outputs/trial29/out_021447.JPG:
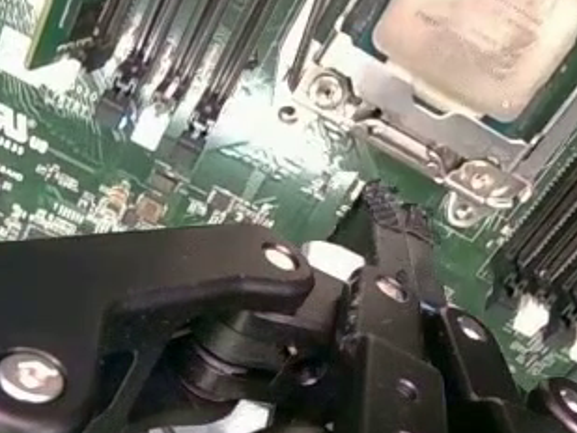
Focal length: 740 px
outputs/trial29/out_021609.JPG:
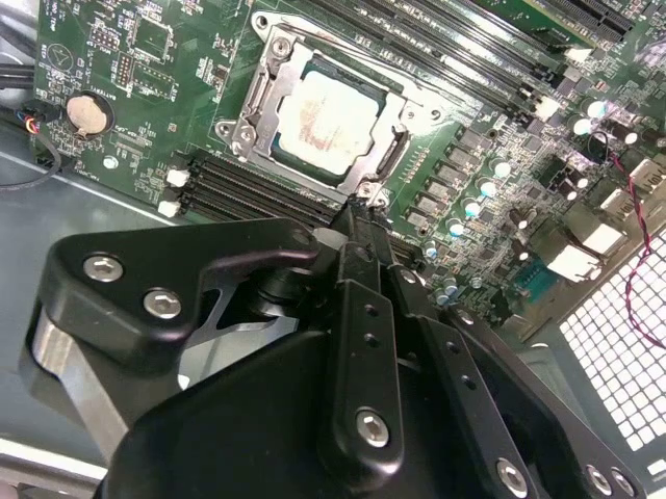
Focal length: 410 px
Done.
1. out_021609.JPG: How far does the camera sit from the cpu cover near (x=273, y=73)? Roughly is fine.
I'd estimate 8 inches.
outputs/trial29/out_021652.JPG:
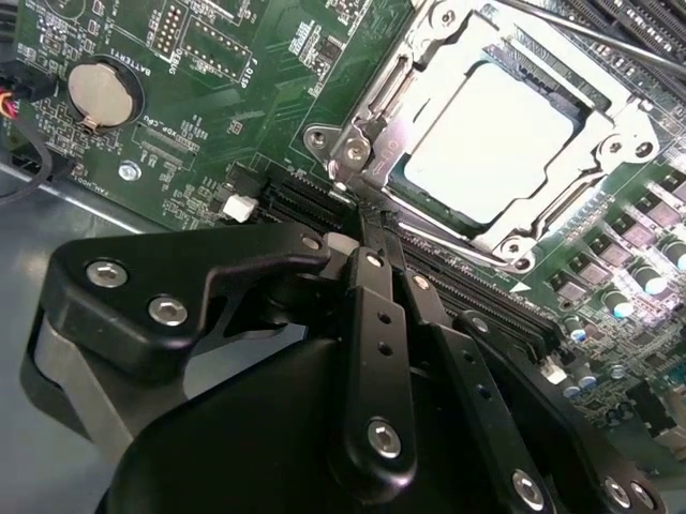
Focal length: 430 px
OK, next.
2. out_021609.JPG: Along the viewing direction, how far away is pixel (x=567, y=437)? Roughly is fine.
Roughly 3 inches.
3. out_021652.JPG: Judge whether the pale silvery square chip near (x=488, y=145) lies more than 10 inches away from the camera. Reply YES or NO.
NO.
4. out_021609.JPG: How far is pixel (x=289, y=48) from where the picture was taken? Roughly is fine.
About 7 inches from the camera.
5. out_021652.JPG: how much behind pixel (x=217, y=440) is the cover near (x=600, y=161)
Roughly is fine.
By about 3 inches.
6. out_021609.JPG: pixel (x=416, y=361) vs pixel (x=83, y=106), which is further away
I'd go with pixel (x=83, y=106).
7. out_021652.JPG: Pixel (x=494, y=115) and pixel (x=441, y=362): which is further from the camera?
Pixel (x=494, y=115), it's more distant.
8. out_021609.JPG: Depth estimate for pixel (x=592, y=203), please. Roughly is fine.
Approximately 9 inches.
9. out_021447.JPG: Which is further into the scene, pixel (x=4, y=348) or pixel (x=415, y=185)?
Farther: pixel (x=415, y=185)
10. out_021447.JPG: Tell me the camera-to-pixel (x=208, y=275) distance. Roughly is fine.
I'd estimate 4 inches.
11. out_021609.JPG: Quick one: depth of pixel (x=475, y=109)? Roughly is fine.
It's 8 inches away.
